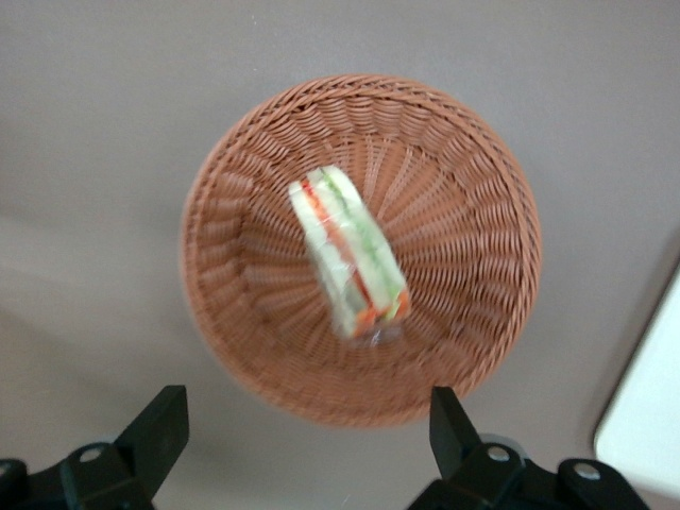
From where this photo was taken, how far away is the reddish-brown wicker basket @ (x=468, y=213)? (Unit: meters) 0.363
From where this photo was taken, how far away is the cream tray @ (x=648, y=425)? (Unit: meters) 0.399
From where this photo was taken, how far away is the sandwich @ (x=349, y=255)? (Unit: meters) 0.282
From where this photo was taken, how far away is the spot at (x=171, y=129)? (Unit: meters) 0.375
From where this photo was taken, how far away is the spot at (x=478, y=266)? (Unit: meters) 0.368
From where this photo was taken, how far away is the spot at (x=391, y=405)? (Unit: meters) 0.367
